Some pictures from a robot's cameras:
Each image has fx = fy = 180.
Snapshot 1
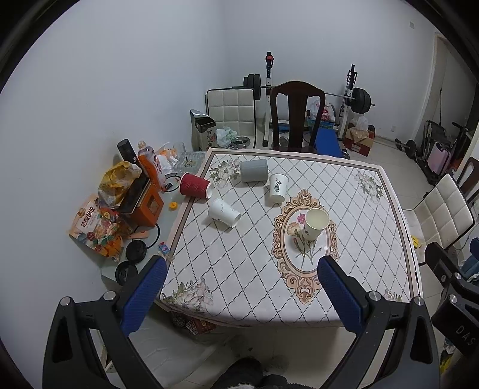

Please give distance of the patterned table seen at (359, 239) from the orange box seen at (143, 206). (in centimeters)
It comes to 74.2 centimeters.
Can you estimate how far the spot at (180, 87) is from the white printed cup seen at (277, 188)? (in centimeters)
Around 91.7 centimeters.
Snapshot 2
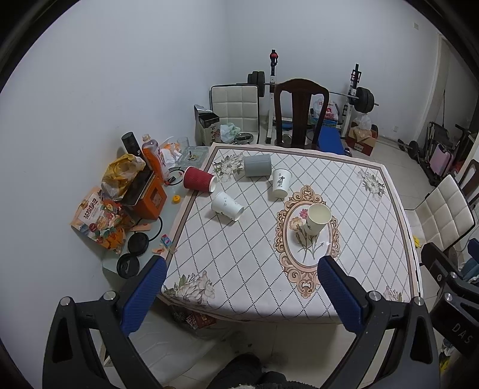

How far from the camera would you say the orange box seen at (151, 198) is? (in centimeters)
It's about 58.9 centimeters away.
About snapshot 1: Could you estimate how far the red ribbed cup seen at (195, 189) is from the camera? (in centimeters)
Estimated at 64.8 centimeters.
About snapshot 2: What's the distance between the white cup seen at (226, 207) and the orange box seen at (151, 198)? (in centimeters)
I'd say 26.8 centimeters.
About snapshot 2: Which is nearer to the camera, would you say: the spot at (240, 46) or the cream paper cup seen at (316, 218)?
It looks like the cream paper cup seen at (316, 218) is nearer.
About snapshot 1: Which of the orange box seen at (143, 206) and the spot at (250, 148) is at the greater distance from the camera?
The spot at (250, 148) is deeper.
